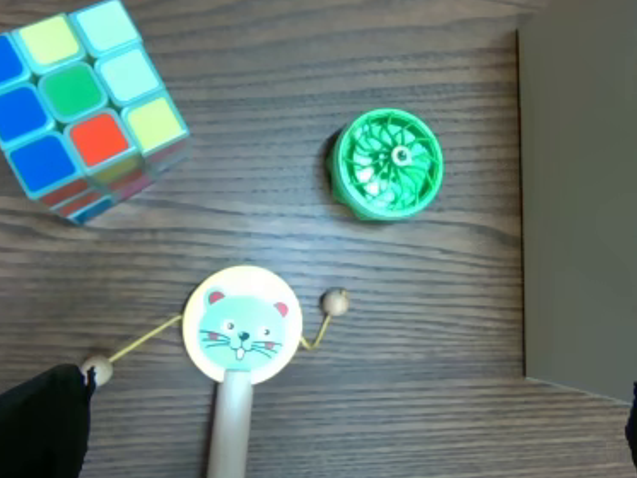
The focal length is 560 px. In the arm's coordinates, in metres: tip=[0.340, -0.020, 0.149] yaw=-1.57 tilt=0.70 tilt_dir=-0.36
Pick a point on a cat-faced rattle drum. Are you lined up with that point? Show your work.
Cat-faced rattle drum: at (243, 332)
Where the gripper would land, going straight down: (258, 338)
Gap right in the image: about -0.006 m
Gap up in the image: about 0.002 m
Image right, in the arm's axes = (cos(yaw), sin(yaw)) = (cos(-1.57), sin(-1.57)) = (0.001, -1.000)
Image up, in the arm's axes = (-sin(yaw), cos(yaw)) = (1.000, 0.001)
Move = gap right * image right + gap up * image up = -0.006 * (0.001, -1.000) + 0.002 * (1.000, 0.001) = (0.002, 0.006) m
Target = tip + move = (0.340, -0.020) + (0.002, 0.006) = (0.342, -0.014) m
Length of the move = sqrt(0.002^2 + 0.006^2) = 0.006 m
Lined up (within 0.02 m)? 0.006 < 0.02, so yes
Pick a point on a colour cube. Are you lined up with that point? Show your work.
Colour cube: at (75, 108)
Where the gripper would land, going straight down: (258, 338)
Gap right in the image: about -0.070 m
Gap up in the image: about 0.078 m
Image right, in the arm's axes = (cos(yaw), sin(yaw)) = (cos(-1.57), sin(-1.57)) = (0.001, -1.000)
Image up, in the arm's axes = (-sin(yaw), cos(yaw)) = (1.000, 0.001)
Move = gap right * image right + gap up * image up = -0.070 * (0.001, -1.000) + 0.078 * (1.000, 0.001) = (0.078, 0.070) m
Target = tip + move = (0.340, -0.020) + (0.078, 0.070) = (0.418, 0.050) m
Length of the move = sqrt(0.078^2 + 0.070^2) = 0.105 m
Lined up (within 0.02 m)? 0.105 >= 0.02, so no
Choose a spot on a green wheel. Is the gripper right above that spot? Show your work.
Green wheel: at (390, 164)
Where the gripper would land, going straight down: (258, 338)
Gap right in the image: about 0.054 m
Gap up in the image: about 0.077 m
Image right, in the arm's axes = (cos(yaw), sin(yaw)) = (cos(-1.57), sin(-1.57)) = (0.001, -1.000)
Image up, in the arm's axes = (-sin(yaw), cos(yaw)) = (1.000, 0.001)
Move = gap right * image right + gap up * image up = 0.054 * (0.001, -1.000) + 0.077 * (1.000, 0.001) = (0.077, -0.054) m
Target = tip + move = (0.340, -0.020) + (0.077, -0.054) = (0.417, -0.074) m
Length of the move = sqrt(0.077^2 + (-0.054)^2) = 0.094 m
Lined up (within 0.02 m)? 0.094 >= 0.02, so no
